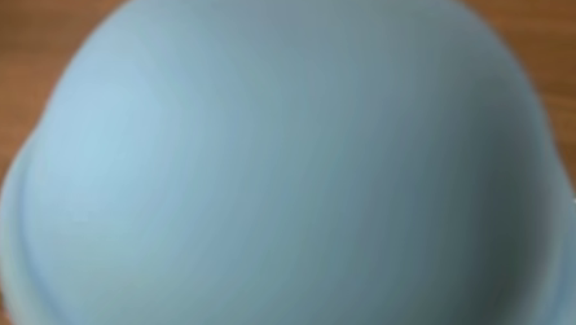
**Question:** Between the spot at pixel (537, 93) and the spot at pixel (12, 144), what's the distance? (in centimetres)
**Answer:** 50.5

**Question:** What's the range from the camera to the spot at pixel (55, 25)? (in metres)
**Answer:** 0.488

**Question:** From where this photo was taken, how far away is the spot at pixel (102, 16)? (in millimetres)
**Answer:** 469

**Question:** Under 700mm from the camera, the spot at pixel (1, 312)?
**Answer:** Yes

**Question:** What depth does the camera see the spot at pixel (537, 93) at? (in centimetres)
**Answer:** 31.4

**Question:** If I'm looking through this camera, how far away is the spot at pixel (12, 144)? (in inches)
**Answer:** 17.8

